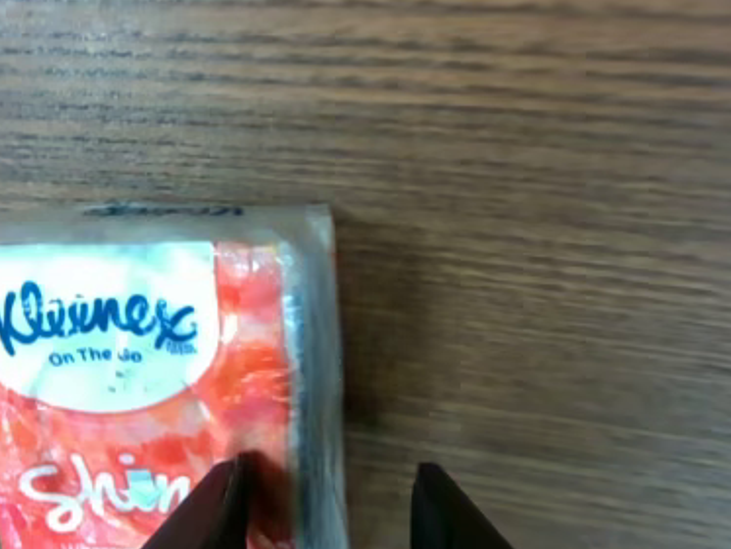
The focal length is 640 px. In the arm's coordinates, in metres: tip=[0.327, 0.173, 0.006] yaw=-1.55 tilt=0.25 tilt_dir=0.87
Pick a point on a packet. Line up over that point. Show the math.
Packet: pixel (142, 316)
Where the gripper would land: (327, 492)
Offset right in the picture ~ -0.023 m
Offset up in the picture ~ 0.028 m
Picture right, in the arm's axes = (cos(yaw), sin(yaw)) = (cos(-1.55), sin(-1.55)) = (0.021, -1.000)
Picture up, in the arm's axes = (-sin(yaw), cos(yaw)) = (1.000, 0.021)
Move = offset right * picture right + offset up * picture up = -0.023 * (0.021, -1.000) + 0.028 * (1.000, 0.021) = (0.028, 0.024) m
New position = tip + move = (0.327, 0.173) + (0.028, 0.024) = (0.355, 0.197) m
Length of the move = sqrt(0.028**2 + 0.024**2) = 0.037 m
Lined up already (within 0.02 m)? 0.037 >= 0.02, so no
